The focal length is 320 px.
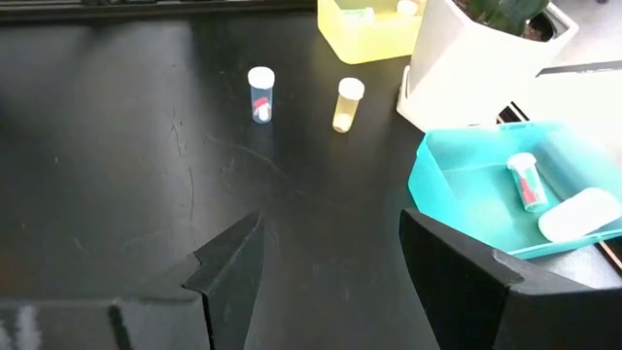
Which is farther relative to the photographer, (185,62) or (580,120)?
(580,120)

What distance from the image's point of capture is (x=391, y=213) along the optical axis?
1.036 ft

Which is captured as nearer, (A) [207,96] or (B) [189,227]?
(B) [189,227]

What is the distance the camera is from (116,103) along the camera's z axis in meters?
0.356

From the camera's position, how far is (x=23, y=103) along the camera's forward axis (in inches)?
13.48

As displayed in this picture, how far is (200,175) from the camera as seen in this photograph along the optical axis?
0.316 m

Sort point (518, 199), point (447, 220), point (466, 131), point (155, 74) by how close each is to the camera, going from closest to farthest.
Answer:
1. point (447, 220)
2. point (466, 131)
3. point (518, 199)
4. point (155, 74)

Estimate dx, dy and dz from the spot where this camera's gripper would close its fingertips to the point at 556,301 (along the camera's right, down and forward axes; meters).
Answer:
(0.028, 0.001, -0.061)

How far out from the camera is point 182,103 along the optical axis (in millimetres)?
366

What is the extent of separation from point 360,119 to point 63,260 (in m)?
0.323

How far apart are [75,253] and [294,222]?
18.6 centimetres

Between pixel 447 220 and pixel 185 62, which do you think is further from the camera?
pixel 185 62

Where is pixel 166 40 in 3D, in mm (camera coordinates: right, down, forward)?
(-193, -180, 427)

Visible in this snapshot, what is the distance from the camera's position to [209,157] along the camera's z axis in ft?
1.079

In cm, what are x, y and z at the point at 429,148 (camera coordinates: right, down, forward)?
(11.8, -2.4, 30.9)

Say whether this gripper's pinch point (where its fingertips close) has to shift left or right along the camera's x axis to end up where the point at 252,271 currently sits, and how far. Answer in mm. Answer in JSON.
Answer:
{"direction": "left", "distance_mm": 26}

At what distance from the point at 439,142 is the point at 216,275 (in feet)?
0.945

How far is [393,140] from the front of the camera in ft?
1.217

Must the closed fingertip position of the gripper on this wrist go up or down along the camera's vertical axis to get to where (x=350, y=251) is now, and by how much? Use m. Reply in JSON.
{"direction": "down", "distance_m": 0.053}

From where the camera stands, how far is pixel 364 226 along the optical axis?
304 millimetres

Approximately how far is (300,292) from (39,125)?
0.320 metres

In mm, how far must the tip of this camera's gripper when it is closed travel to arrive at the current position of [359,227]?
200

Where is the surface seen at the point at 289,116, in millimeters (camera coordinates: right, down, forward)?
(-23, -67, 374)

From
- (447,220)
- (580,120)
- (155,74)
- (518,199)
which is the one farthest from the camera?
(580,120)

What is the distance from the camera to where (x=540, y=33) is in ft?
1.016

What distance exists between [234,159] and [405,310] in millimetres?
215

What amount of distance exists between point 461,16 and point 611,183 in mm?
213
